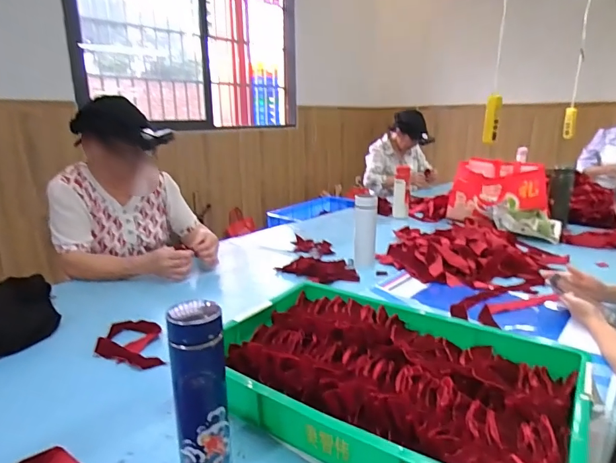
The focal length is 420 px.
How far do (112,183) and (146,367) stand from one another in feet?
2.309

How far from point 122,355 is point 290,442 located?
1.305 ft

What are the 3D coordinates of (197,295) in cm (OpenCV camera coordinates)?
(-32.2, 18.9, 123.1)

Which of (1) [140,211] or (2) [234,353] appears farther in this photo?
(1) [140,211]

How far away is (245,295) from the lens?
1327 mm

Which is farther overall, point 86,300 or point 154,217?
point 154,217

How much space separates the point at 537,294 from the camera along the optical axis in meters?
1.110

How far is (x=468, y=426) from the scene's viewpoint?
22.57 inches

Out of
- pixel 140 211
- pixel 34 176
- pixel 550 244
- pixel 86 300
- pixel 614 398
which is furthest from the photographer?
pixel 34 176

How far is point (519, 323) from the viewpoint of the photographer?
0.941 meters

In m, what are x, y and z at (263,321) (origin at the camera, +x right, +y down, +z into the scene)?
(-0.087, 0.177, 0.824)

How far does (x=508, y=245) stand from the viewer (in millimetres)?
1404

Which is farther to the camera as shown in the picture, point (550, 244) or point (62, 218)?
point (550, 244)

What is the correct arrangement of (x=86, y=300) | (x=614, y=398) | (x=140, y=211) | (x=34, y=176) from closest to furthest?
(x=614, y=398)
(x=86, y=300)
(x=140, y=211)
(x=34, y=176)

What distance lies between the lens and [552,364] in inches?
27.18

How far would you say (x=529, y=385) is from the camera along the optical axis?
648 mm

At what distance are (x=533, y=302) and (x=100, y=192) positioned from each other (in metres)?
1.251

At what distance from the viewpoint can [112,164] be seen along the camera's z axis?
1.263 metres

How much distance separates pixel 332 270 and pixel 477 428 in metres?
0.638

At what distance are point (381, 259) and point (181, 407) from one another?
0.923 m

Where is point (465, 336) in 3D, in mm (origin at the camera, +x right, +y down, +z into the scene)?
(291, 194, 776)

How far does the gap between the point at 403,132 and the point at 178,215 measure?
5.792 ft

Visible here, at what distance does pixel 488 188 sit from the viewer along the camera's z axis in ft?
5.491
